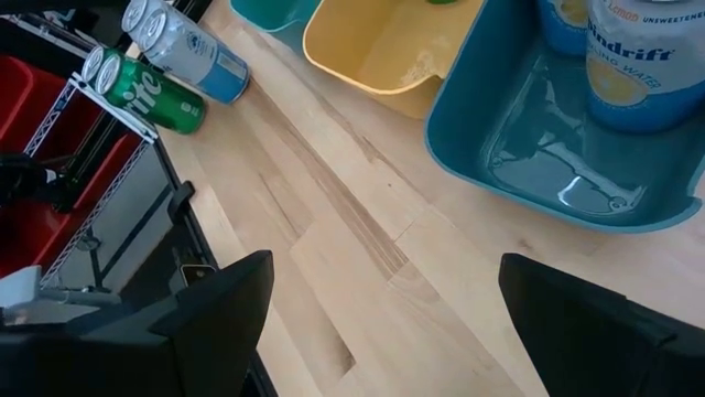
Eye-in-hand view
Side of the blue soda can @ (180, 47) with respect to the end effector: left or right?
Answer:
left
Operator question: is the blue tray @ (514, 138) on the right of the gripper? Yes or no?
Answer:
yes
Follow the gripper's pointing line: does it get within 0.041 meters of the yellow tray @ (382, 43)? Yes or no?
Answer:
no
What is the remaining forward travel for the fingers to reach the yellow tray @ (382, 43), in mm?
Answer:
306 millimeters
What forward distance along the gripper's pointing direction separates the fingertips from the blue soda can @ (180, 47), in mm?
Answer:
338 millimeters
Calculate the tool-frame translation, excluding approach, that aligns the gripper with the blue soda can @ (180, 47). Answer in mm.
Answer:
207 millimeters left, then 77 millimeters up
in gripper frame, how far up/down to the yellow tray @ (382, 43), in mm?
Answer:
79 millimeters up
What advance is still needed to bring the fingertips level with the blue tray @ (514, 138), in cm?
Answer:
17.9 centimeters
